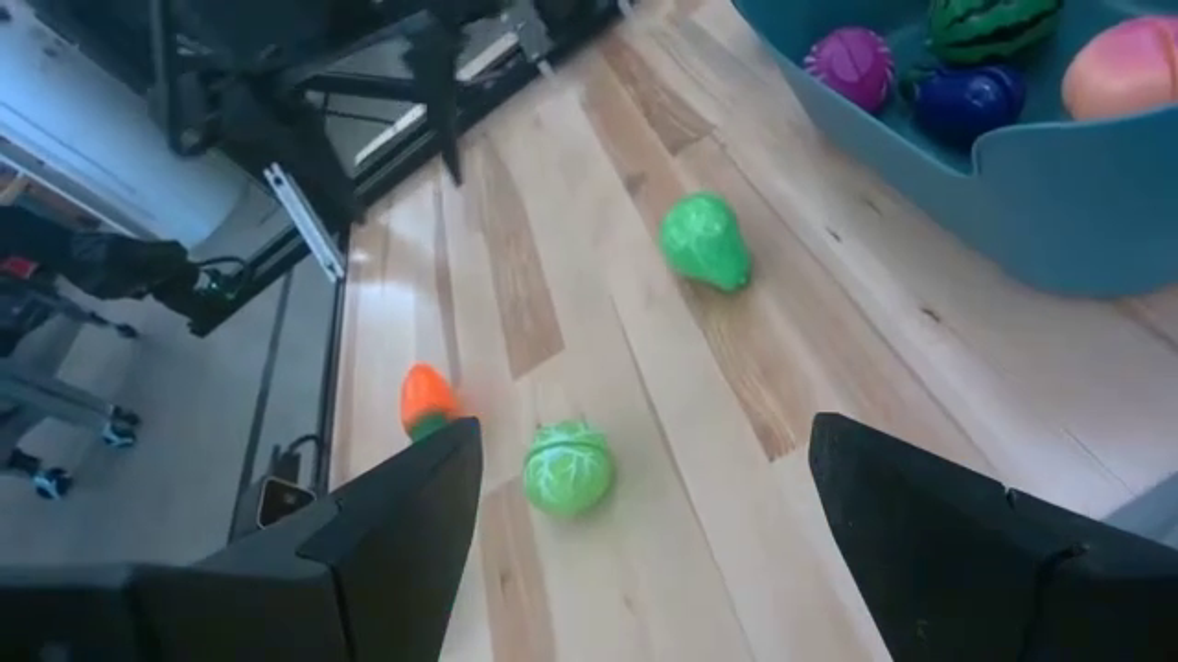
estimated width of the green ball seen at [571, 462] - 5 centimeters
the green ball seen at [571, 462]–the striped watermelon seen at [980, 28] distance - 31 centimeters
